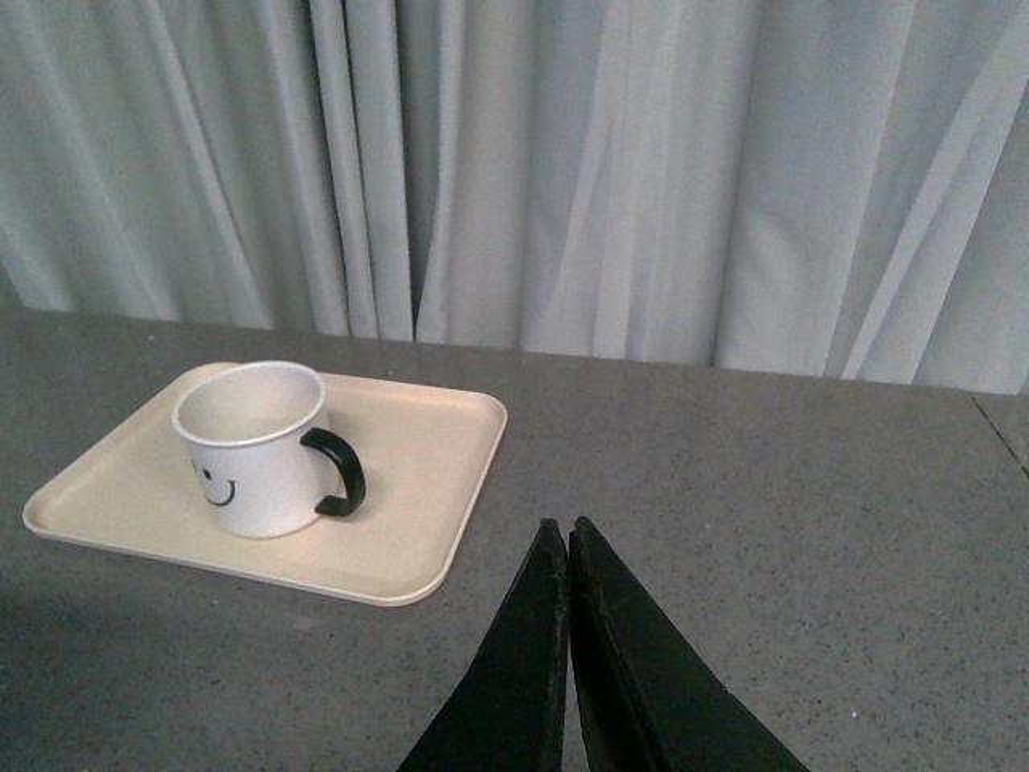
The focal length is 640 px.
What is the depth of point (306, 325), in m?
0.699
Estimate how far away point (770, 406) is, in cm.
56.7
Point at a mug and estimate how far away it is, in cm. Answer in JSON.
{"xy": [269, 462], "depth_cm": 38.5}
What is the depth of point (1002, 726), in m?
0.319
